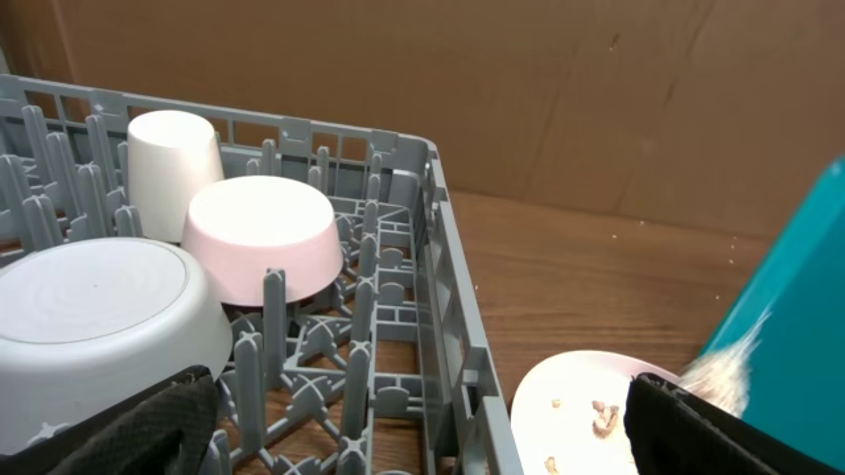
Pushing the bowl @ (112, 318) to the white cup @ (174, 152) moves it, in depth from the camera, farther
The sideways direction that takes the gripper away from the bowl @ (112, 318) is right.
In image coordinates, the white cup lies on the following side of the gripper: left.
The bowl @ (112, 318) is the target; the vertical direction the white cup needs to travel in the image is down.
